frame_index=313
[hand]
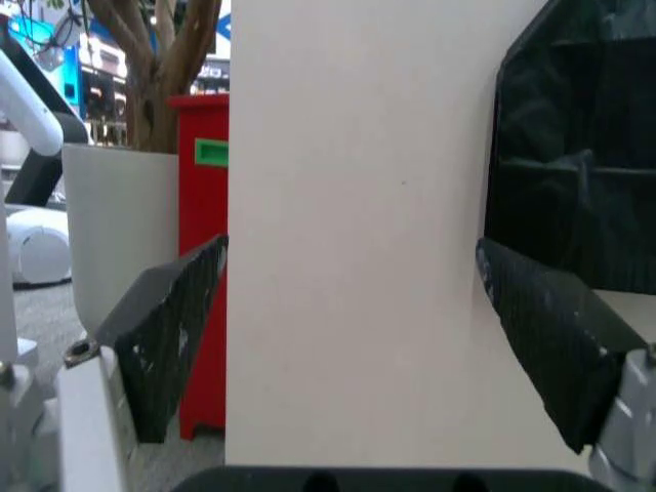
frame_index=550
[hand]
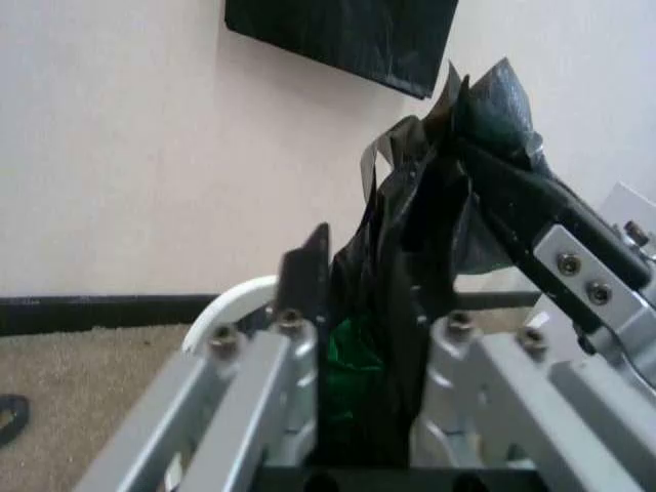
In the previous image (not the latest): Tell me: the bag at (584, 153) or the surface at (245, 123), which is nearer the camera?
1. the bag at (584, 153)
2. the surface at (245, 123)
1.
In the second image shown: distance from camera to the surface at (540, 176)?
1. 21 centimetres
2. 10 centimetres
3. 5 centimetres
2.
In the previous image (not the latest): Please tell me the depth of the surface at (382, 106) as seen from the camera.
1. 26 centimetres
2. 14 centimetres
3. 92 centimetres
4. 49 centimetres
4.
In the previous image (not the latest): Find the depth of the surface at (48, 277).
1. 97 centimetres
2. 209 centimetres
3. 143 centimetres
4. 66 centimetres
3.
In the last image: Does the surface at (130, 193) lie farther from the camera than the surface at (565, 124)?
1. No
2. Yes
1.
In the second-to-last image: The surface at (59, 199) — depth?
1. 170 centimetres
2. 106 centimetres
1.
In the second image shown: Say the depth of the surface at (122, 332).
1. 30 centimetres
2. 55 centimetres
2.
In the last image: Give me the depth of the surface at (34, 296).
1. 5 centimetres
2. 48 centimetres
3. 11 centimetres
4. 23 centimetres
2.
